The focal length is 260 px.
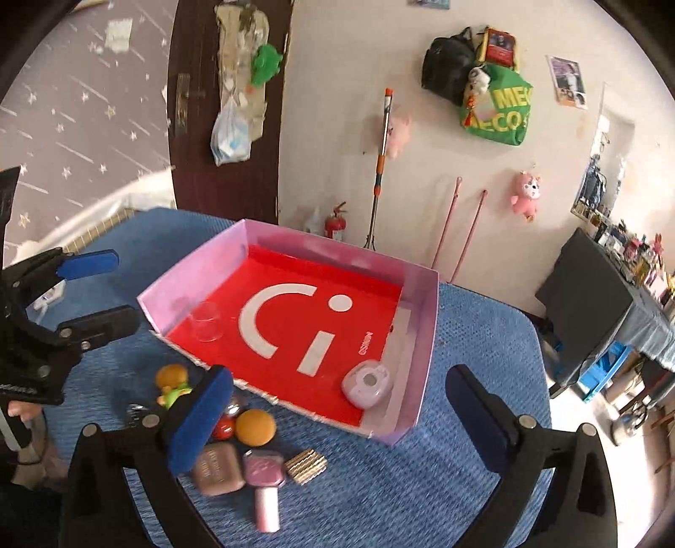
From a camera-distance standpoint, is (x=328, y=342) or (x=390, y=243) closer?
(x=328, y=342)

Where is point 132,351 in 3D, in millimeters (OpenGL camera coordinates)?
(-267, -76, -250)

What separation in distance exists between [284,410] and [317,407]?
0.111ft

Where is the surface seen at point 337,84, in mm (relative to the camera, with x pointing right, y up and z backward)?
(-3, 1072, -1019)

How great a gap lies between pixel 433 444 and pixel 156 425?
248 millimetres

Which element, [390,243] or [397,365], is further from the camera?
[390,243]

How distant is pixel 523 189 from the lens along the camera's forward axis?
0.934 meters

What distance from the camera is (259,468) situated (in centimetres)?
17.3

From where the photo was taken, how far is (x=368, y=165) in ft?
4.131

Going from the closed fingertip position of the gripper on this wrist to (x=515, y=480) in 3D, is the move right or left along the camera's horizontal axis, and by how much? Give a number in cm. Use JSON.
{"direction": "right", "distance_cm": 4.3}

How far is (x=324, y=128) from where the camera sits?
1204 millimetres

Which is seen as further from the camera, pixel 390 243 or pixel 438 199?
pixel 390 243

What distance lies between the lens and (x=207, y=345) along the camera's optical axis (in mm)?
278

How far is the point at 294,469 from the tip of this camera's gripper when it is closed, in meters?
0.127

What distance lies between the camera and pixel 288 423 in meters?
0.226

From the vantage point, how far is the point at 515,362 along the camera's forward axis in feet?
0.995

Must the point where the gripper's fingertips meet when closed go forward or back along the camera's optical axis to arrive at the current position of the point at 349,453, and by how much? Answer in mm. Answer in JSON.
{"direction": "forward", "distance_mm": 80}

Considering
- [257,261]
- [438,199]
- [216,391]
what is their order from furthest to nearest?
[438,199]
[257,261]
[216,391]

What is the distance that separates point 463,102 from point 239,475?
1.330 m

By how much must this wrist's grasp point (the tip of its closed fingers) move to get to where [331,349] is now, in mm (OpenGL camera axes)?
(-9, -31, -171)

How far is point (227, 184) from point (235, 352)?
107.9cm

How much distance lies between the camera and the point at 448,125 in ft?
3.189

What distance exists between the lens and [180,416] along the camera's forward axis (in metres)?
0.067

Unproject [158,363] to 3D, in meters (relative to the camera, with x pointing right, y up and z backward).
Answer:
(-0.215, -0.086, -0.248)

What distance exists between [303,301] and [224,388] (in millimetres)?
262

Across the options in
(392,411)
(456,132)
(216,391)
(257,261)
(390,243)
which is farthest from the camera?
(390,243)

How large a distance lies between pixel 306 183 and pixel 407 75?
2.846 ft
